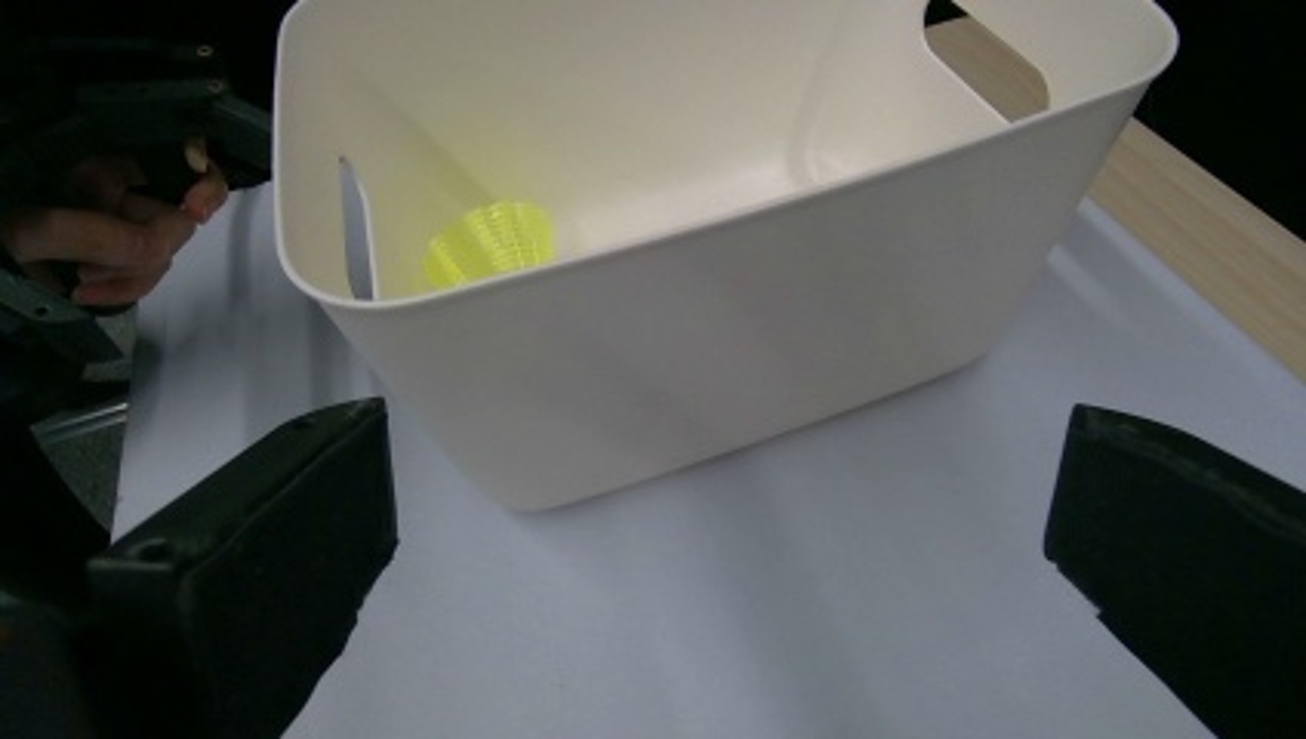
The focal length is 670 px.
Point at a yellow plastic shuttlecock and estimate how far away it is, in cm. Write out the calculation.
Position in the image: (497, 241)
Edges: (425, 258), (550, 225)
Apparent span = √((550 − 425)² + (258 − 225)²) = 129 px
Real span ≈ 5.8 cm
Distance = focal length × real span ÷ apparent span = 670 × 5.8 ÷ 129 = 30.1 cm
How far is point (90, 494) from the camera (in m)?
1.041
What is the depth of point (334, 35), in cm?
25.5
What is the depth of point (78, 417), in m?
1.091
